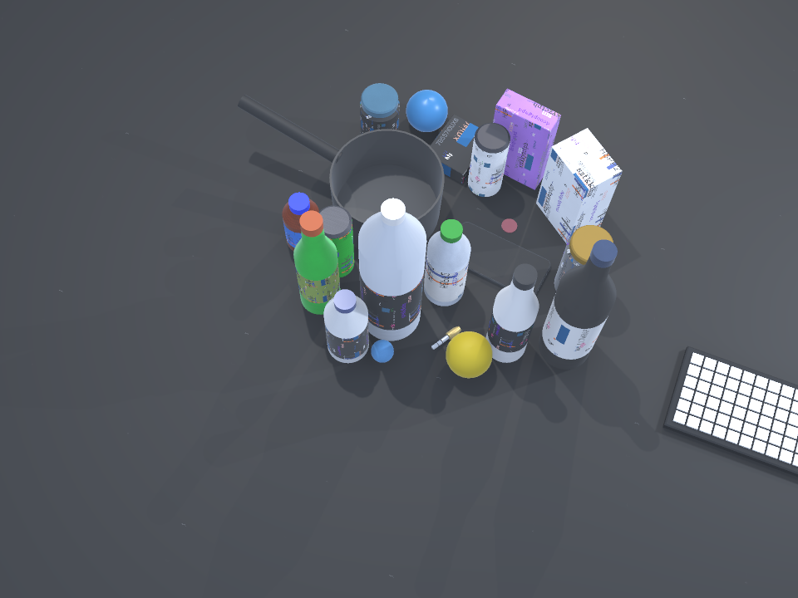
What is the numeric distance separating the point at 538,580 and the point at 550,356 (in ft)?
1.029

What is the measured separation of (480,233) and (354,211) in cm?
19.8

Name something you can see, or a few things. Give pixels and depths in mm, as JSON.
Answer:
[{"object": "pot", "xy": [371, 169], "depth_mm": 1619}, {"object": "bottle", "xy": [446, 264], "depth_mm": 1406}]

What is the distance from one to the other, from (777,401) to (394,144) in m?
0.679

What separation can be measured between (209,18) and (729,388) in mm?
1042

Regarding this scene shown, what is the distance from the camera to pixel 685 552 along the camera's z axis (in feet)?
4.517

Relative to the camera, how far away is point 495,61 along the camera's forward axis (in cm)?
171.8

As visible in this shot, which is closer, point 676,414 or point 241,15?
point 676,414

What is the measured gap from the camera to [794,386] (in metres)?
1.465

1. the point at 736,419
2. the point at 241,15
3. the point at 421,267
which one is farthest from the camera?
the point at 241,15

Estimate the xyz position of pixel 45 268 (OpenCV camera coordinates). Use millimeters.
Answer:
(-534, -46, 1541)

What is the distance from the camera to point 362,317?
4.548ft

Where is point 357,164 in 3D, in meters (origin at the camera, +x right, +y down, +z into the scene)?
(-0.064, -0.210, 1.598)

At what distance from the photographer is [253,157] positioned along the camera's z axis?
5.347ft

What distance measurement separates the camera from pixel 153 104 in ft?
5.478

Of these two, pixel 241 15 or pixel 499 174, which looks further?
pixel 241 15

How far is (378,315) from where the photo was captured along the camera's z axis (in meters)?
1.424

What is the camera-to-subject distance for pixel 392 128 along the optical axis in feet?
5.167
